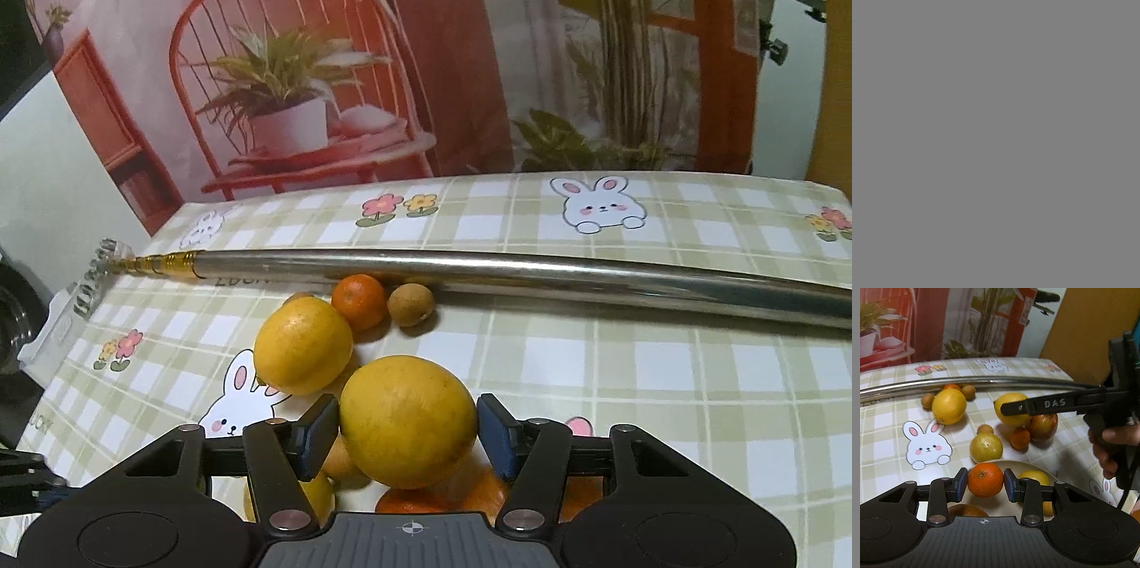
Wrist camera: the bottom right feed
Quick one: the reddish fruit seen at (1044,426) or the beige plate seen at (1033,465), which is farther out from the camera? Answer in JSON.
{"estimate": "reddish fruit"}

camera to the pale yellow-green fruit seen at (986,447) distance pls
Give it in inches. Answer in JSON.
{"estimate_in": 8.4}

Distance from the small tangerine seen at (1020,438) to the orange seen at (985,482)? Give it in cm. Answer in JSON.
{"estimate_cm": 14.1}

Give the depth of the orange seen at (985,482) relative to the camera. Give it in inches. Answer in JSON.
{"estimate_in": 5.0}

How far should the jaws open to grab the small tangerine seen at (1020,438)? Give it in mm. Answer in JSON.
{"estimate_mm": 37}

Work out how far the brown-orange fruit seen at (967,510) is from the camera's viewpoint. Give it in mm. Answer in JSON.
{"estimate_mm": 134}

